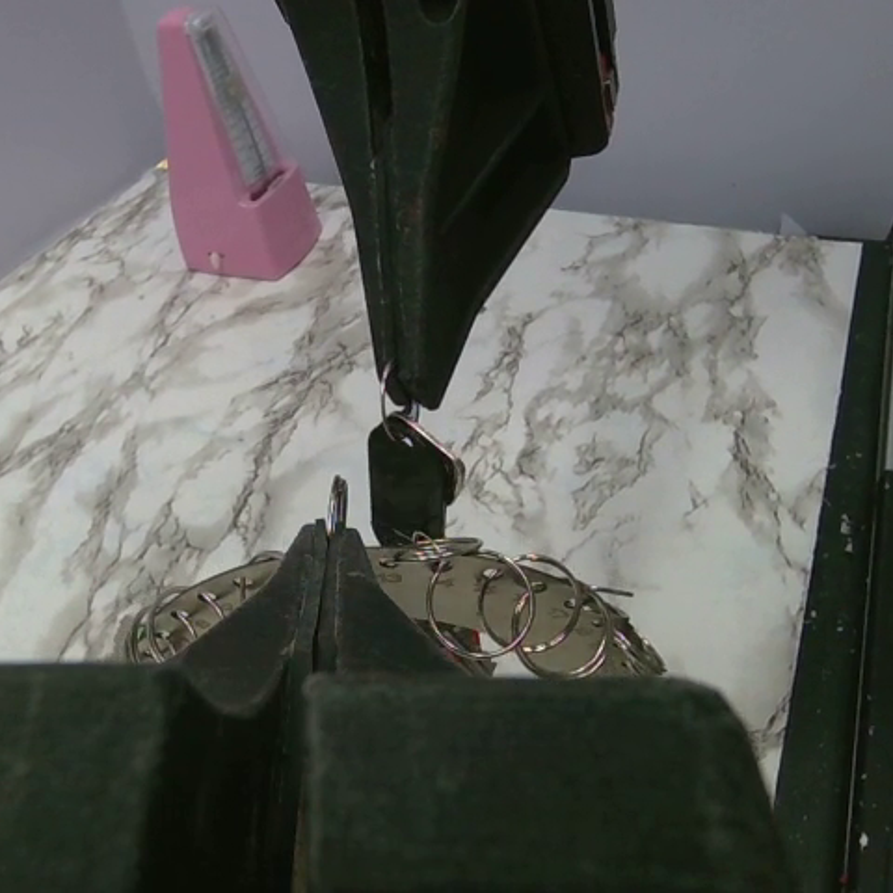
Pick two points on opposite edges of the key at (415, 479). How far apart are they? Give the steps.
Actual size ≈ 2.1 cm
Edges: (371, 479), (462, 479)
Size in pixels = 462 - 371 = 91 px
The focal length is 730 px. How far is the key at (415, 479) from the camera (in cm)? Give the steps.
Distance = focal length × actual size / size in pixels = 730 × 2.1 / 91 = 16.8 cm
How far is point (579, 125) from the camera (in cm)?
18.0
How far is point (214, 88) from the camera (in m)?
0.551
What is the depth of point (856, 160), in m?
0.558
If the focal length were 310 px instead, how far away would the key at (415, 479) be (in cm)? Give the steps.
Distance = focal length × actual size / size in pixels = 310 × 2.1 / 91 = 7.2 cm
